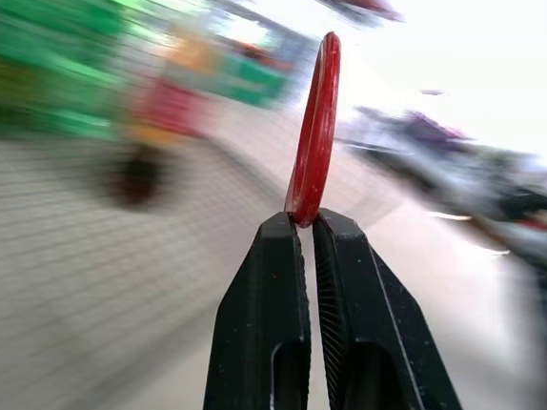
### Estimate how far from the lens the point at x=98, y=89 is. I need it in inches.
12.1

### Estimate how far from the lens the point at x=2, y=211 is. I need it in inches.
8.8

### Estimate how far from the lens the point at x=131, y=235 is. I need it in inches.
10.3

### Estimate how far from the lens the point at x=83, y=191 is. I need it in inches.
10.8

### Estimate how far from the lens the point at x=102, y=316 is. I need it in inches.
7.9

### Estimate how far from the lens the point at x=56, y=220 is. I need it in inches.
9.4

